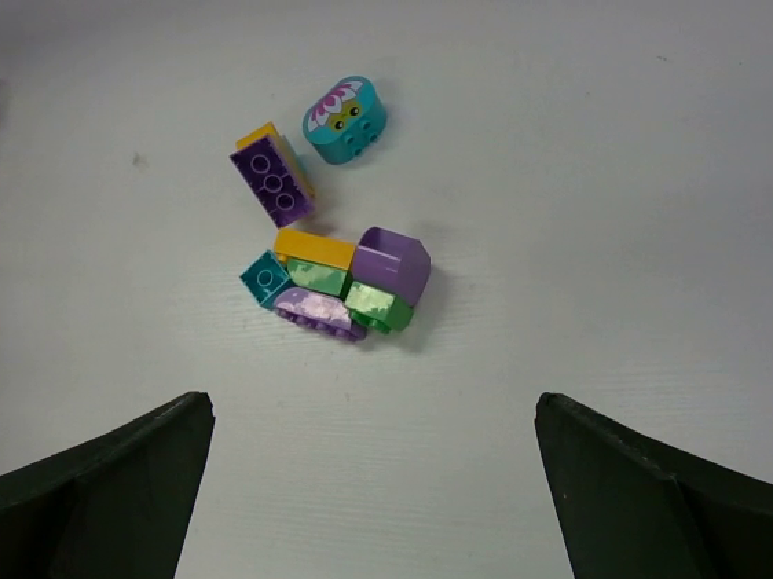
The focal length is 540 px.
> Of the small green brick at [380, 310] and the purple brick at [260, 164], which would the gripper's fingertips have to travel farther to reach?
The purple brick
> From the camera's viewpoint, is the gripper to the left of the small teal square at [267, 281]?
No
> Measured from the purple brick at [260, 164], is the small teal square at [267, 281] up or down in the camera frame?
Down
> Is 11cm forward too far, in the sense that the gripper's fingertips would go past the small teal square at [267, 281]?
No
